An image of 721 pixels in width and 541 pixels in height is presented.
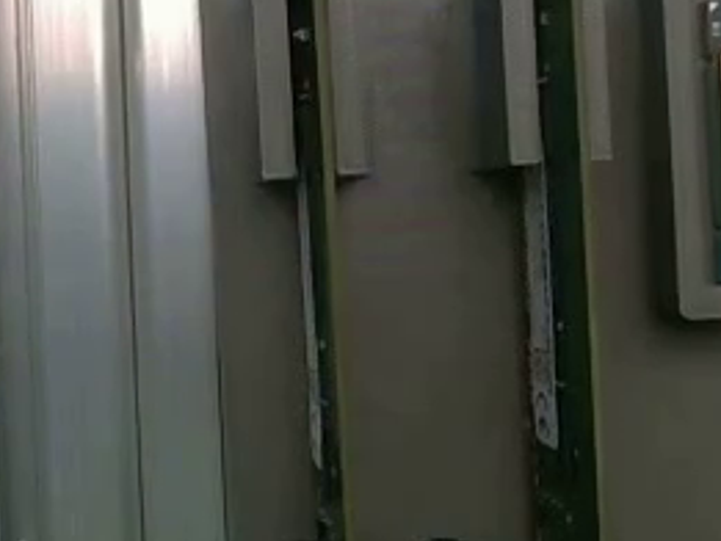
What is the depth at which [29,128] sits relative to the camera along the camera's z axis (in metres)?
0.187

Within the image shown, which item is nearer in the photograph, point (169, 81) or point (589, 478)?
point (589, 478)

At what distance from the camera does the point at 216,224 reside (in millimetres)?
182

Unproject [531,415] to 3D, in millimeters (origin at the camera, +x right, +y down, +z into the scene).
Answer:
(28, 24, 183)

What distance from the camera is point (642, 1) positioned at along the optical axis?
0.179 meters

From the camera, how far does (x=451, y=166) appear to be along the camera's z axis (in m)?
0.181

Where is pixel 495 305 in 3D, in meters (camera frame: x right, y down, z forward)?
(0.022, 0.006, 0.183)

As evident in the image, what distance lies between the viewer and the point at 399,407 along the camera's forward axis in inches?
7.18

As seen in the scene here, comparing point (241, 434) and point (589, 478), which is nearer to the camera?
point (589, 478)

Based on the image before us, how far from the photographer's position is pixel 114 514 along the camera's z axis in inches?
7.50

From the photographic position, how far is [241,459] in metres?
0.184

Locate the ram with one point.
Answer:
(316, 291)

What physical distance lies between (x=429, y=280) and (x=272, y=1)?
54 mm

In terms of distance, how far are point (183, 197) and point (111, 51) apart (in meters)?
0.029

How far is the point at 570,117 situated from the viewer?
0.522 feet

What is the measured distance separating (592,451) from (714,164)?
0.165ft

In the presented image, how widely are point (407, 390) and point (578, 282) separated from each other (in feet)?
0.126

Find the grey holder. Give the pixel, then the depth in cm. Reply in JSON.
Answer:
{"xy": [426, 235], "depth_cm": 18.2}

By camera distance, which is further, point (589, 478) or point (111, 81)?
point (111, 81)
